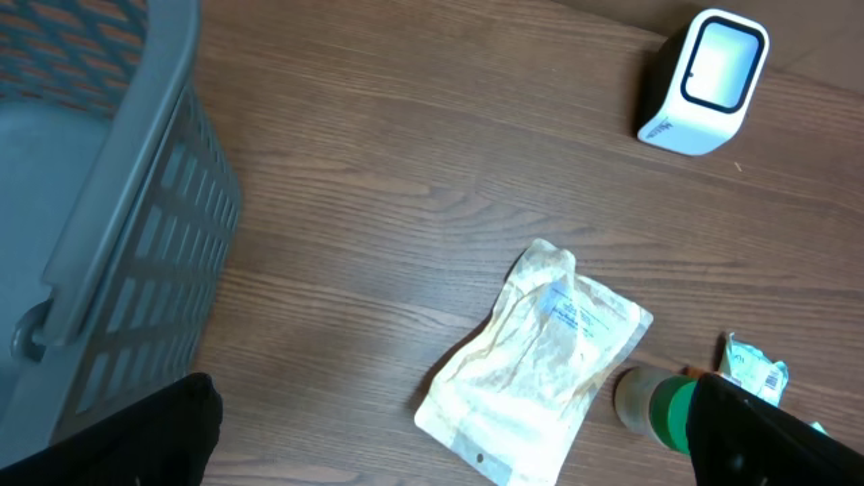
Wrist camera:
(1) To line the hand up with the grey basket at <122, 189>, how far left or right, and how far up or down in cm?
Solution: left: 11.2, then up: 2.1
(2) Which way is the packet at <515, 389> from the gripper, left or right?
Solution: right
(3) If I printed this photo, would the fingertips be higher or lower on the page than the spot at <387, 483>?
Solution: higher
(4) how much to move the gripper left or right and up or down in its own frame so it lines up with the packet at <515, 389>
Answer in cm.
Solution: right: 7.7, then down: 23.3
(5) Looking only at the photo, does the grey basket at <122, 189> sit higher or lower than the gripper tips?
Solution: higher
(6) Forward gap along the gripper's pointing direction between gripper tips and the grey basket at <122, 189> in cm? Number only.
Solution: 7.9
